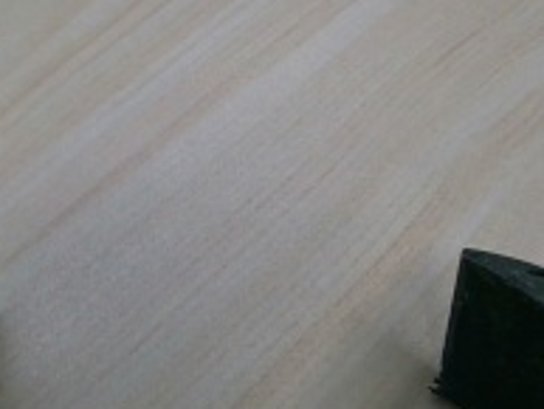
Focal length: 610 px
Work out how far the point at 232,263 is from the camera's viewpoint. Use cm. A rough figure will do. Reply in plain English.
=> Along the camera's viewing axis, the point at 232,263 is 12 centimetres out.
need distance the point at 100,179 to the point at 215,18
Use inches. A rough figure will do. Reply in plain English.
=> As the crow flies, the point at 100,179 to the point at 215,18 is 2 inches.
